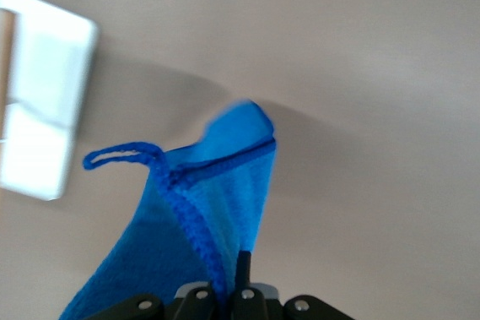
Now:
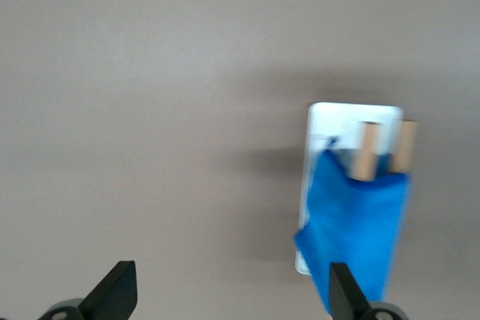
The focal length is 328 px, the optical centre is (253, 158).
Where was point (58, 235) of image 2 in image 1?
out of view
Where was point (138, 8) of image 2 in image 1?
out of view
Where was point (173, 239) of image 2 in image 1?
out of view
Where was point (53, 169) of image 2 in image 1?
out of view
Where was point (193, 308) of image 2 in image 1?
out of view
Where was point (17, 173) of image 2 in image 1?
out of view
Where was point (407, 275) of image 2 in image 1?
[98, 208]
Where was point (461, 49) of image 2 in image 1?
out of view
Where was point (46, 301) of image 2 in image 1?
out of view
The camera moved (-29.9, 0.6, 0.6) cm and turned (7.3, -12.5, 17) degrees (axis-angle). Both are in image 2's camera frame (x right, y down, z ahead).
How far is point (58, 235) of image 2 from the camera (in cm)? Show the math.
Match in image 1: out of view, so can't triangulate
Estimated depth ≈ 48.5 cm
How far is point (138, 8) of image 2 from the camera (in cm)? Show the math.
Match in image 1: out of view, so can't triangulate
Estimated depth ≈ 40.1 cm
